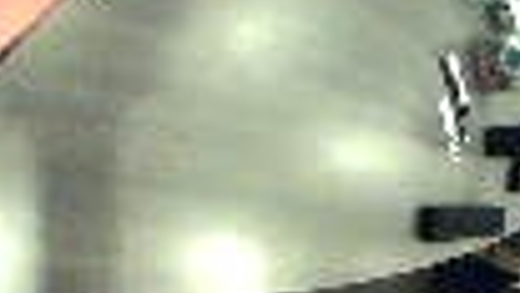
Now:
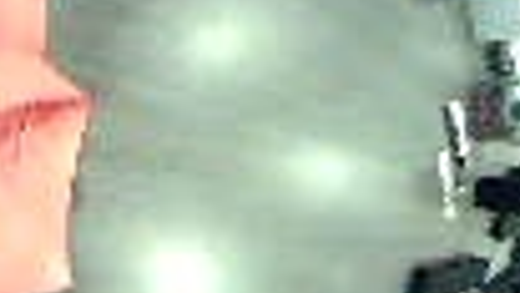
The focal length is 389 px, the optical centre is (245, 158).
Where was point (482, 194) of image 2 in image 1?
[490, 143]
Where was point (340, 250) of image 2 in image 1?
[344, 178]
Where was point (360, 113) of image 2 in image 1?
[353, 59]
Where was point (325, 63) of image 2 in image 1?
[316, 16]
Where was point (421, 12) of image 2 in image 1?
out of view
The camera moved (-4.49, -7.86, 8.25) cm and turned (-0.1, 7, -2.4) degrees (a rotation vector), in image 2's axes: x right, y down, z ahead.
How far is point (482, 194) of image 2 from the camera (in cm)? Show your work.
In image 1: (490, 143)
Lens distortion: too large to triangulate
Depth: about 65.1 cm
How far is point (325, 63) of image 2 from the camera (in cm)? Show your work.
In image 1: (316, 16)
Lens distortion: too large to triangulate
Depth: about 39.8 cm
